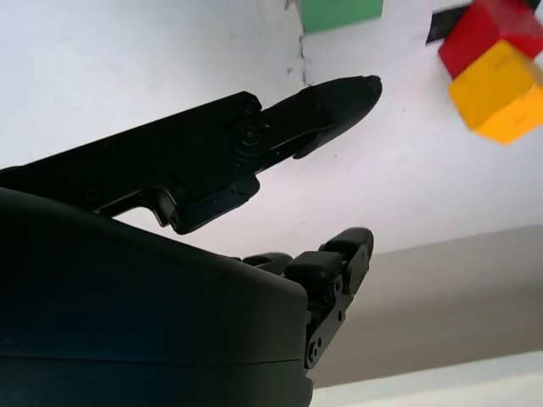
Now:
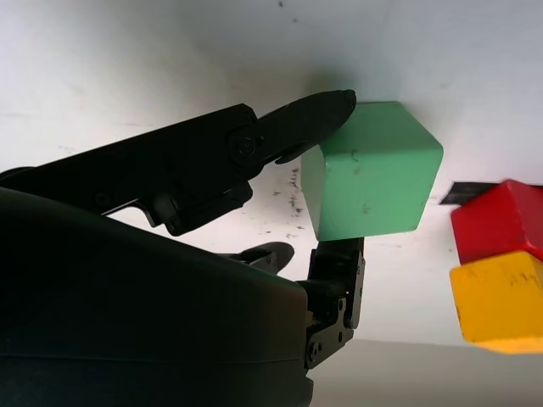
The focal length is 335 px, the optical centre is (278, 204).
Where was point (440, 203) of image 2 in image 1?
[427, 42]
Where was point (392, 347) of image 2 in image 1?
[421, 250]
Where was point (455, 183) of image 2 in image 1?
[434, 15]
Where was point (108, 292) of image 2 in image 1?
on the gripper
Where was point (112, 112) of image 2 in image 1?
[146, 13]
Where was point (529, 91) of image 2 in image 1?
out of view
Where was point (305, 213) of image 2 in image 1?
hidden
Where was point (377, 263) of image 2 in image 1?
[388, 136]
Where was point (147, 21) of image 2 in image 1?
out of view
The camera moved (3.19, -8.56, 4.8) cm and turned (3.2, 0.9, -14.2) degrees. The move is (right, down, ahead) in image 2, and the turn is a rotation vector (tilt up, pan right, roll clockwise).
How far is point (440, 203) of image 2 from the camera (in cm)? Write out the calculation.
Match in image 1: (427, 42)
Lens distortion: small
With the camera's turn undone = (427, 42) rotated by (-3.2, -0.9, 14.2) degrees = (449, 105)
Parallax in y = 105 - 203 = -98 px
Pixels from centre = 105 - 204 = -99 px
Depth = (focal length * move down - pixels from centre * move ahead) / parallax = (335 * (-8.56) - (-99) * 4.8) / (-98) = (-2867.6 - (-475.2)) / (-98) = -2392.4 / (-98) = 24.4 cm
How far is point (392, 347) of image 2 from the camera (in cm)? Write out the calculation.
Match in image 1: (421, 250)
Lens distortion: small
With the camera's turn undone = (421, 250) rotated by (-3.2, -0.9, 14.2) degrees = (399, 302)
Parallax in y = 302 - 347 = -45 px
Pixels from centre = 302 - 204 = 98 px
Depth = (focal length * move down - pixels from centre * move ahead) / parallax = (335 * (-8.56) - 98 * 4.8) / (-45) = (-2867.6 - 470.4) / (-45) = -3338 / (-45) = 74.2 cm
